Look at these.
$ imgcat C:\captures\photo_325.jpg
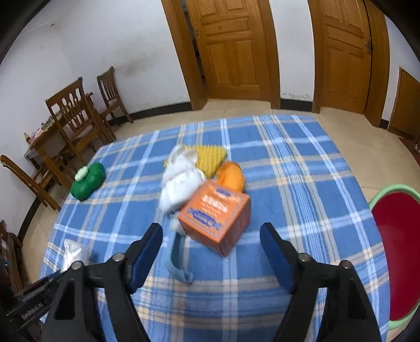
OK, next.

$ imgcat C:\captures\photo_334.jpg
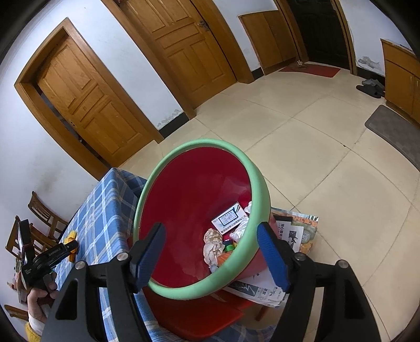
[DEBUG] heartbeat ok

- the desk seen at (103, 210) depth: 12 in
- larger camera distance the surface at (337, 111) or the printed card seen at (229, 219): the surface at (337, 111)
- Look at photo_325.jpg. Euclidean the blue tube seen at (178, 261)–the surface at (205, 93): 79 in
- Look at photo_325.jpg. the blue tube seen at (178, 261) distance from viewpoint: 6 in
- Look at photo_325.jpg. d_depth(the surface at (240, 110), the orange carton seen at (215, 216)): 56 in
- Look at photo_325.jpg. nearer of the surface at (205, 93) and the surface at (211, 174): the surface at (211, 174)
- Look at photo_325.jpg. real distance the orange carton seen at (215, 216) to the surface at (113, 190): 8 in
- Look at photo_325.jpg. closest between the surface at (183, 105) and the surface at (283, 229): the surface at (283, 229)
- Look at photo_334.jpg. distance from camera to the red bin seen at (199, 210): 16 in
